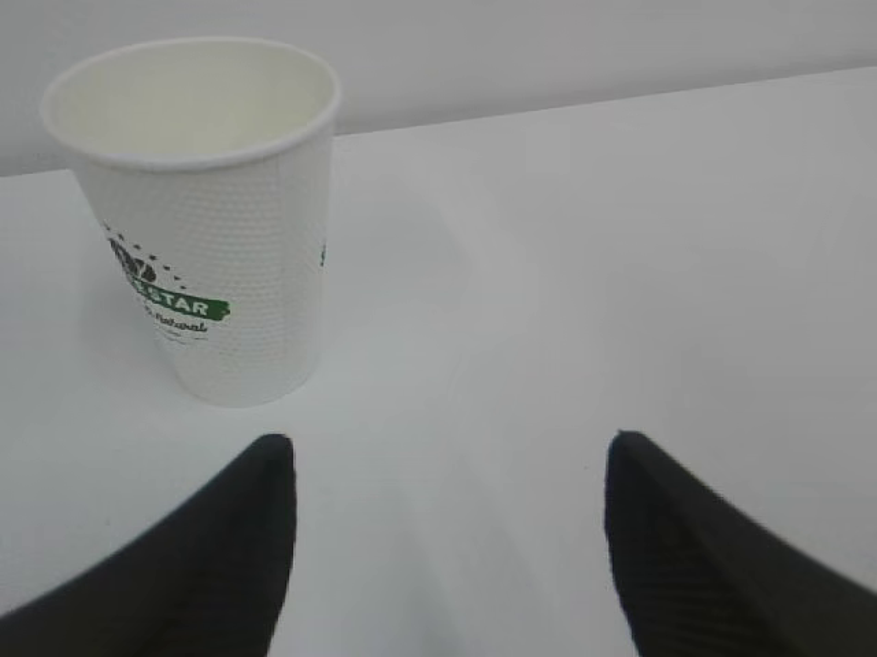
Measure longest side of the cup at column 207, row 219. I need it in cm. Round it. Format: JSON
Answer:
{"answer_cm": 12}
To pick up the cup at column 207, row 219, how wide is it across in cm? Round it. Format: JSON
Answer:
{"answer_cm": 8}
